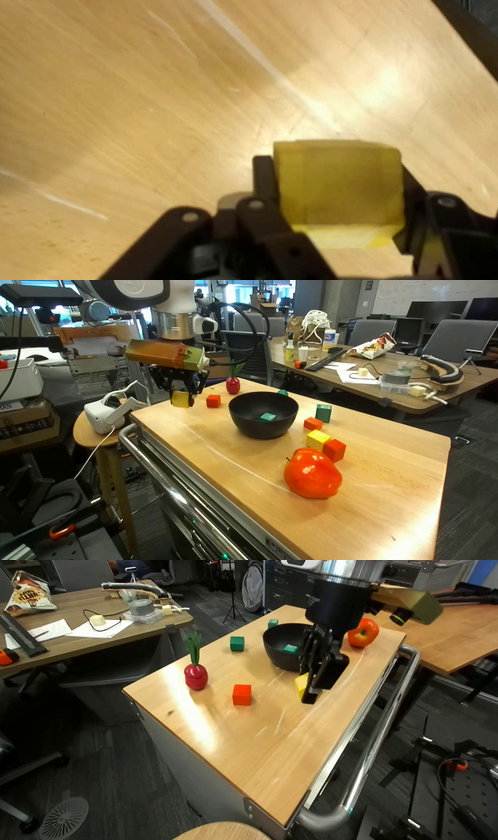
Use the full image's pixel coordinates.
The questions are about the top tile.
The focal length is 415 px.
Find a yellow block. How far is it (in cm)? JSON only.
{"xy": [338, 180], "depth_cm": 13.7}
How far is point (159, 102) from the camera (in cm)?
19.3
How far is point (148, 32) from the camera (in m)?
0.174
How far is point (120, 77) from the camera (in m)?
0.183
